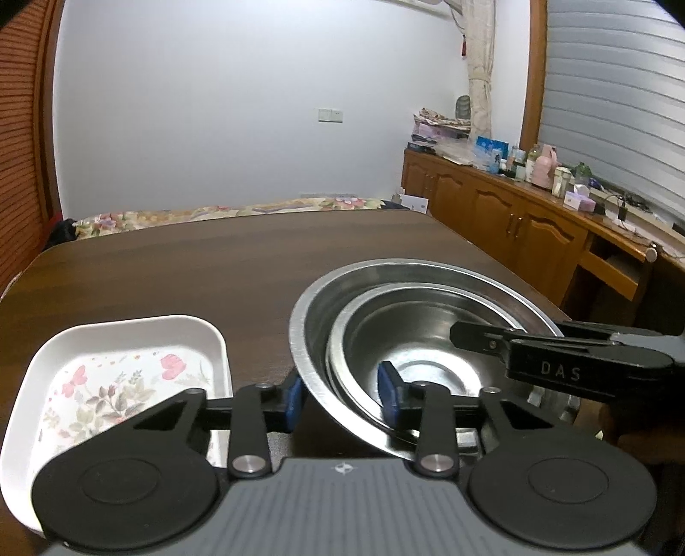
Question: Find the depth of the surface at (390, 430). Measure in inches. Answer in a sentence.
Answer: Relative to the camera, the surface at (390, 430) sits at a depth of 4.4in.

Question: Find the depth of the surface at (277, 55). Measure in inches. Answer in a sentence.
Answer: Relative to the camera, the surface at (277, 55) sits at a depth of 62.9in.

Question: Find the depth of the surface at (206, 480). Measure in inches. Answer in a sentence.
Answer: Relative to the camera, the surface at (206, 480) sits at a depth of 2.0in.

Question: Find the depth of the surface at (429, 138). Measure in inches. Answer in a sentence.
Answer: Relative to the camera, the surface at (429, 138) sits at a depth of 77.6in.

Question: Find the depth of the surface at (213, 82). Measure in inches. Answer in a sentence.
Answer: Relative to the camera, the surface at (213, 82) sits at a depth of 61.5in.

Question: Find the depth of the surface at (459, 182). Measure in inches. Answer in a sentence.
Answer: Relative to the camera, the surface at (459, 182) sits at a depth of 67.4in.

